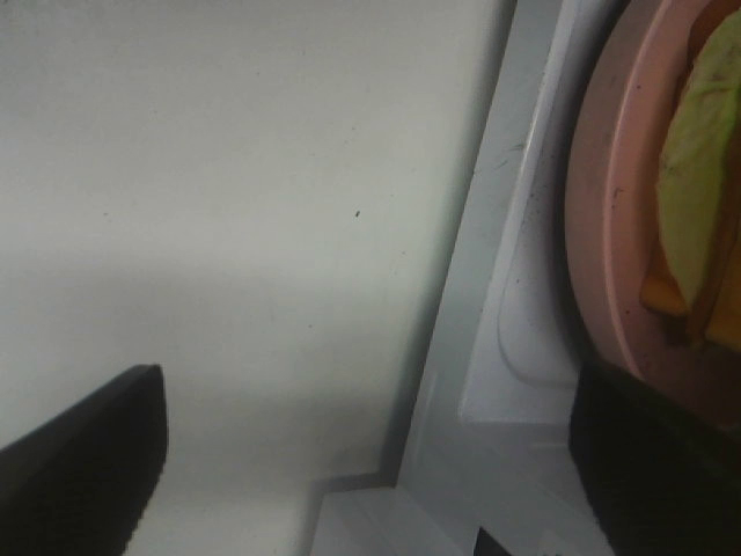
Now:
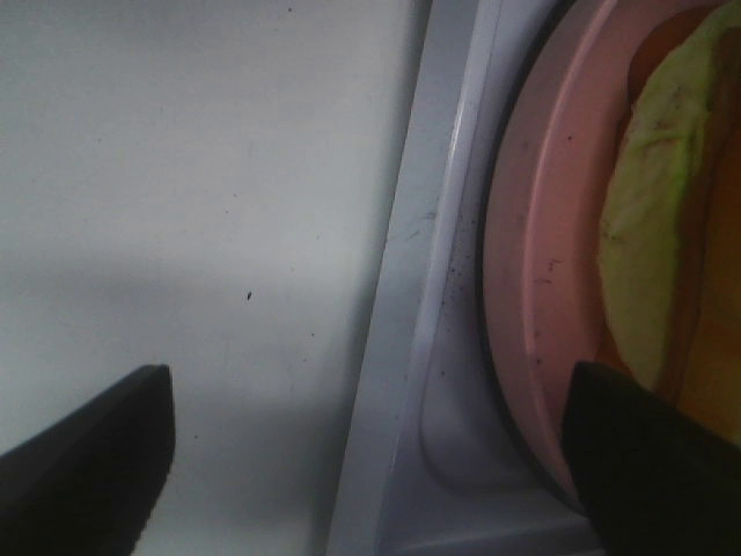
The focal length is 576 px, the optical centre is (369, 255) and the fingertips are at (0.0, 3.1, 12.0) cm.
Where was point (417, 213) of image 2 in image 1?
[505, 147]
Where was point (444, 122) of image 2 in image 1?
[533, 71]
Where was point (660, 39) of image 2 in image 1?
[718, 7]
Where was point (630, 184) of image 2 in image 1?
[687, 126]
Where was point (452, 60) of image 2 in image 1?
[543, 20]
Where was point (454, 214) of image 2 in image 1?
[539, 146]
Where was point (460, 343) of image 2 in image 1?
[533, 258]
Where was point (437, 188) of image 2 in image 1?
[525, 124]
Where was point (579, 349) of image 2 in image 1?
[633, 268]
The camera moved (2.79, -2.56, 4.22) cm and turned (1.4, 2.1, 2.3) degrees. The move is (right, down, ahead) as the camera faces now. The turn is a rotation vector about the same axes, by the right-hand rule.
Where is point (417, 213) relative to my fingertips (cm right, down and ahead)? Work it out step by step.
In image 1: (505, 147)
Lens distortion: small
Without the rotation = (505, 147) rotated by (-1.4, -2.1, -2.3) degrees = (478, 157)
Disparity in x = 478 - 417 = 61 px
Pixels from centre = 478 - 369 = 109 px
Depth = (focal length × move right - pixels from centre × move ahead) / disparity = (576 × 2.79 - 109 × 4.22) / 61 = (1607.04 - 459.98) / 61 = 1147.06 / 61 = 18.8 cm
Right of the camera = (x - centre x) × depth / focal length = (417 - 369) × 18.8 / 576 = 1.6 cm
Down from the camera = (y - centre y) × depth / focal length = (213 - 255) × 18.8 / 576 = -1.4 cm
Offset = (right, down, depth) - fingertips = (1.6, -1.4, 18.8) - (0.0, 3.1, 12.0) = (1.6, -4.5, 6.8) cm
Between the fingers? no
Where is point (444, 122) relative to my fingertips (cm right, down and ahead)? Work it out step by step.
In image 1: (533, 71)
Lens distortion: small
Without the rotation = (533, 71) rotated by (-1.4, -2.1, -2.3) degrees = (502, 82)
Disparity in x = 502 - 444 = 58 px
Pixels from centre = 502 - 369 = 133 px
Depth = (focal length × move right - pixels from centre × move ahead) / disparity = (576 × 2.79 - 133 × 4.22) / 58 = (1607.04 - 561.26) / 58 = 1045.78 / 58 = 18.0 cm
Right of the camera = (x - centre x) × depth / focal length = (444 - 369) × 18.0 / 576 = 2.3 cm
Down from the camera = (y - centre y) × depth / focal length = (122 - 255) × 18.0 / 576 = -4.2 cm
Offset = (right, down, depth) - fingertips = (2.3, -4.2, 18.0) - (0.0, 3.1, 12.0) = (2.3, -7.3, 6.0) cm
Between the fingers? no
